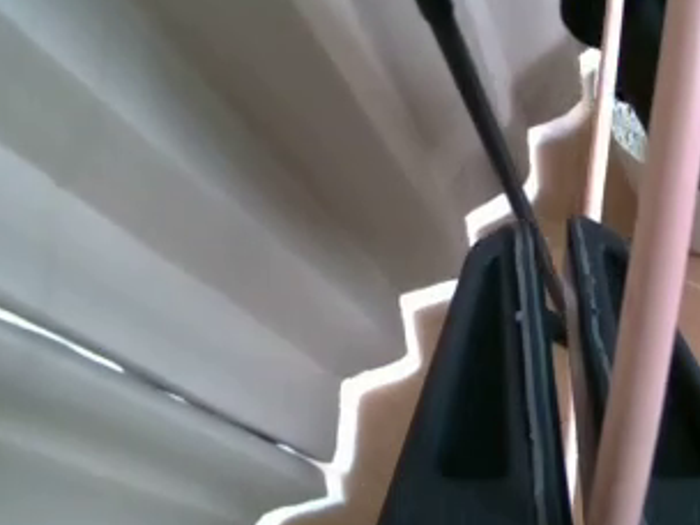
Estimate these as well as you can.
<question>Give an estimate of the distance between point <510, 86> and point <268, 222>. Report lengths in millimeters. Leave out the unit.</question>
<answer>509</answer>
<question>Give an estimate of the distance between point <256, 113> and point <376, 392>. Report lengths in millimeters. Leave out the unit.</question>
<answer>599</answer>
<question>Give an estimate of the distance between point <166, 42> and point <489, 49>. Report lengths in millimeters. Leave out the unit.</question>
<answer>527</answer>
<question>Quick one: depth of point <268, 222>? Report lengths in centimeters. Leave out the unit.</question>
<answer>94.4</answer>
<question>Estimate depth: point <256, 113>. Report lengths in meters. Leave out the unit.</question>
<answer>0.894</answer>
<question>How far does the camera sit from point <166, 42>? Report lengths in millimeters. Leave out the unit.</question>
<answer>776</answer>
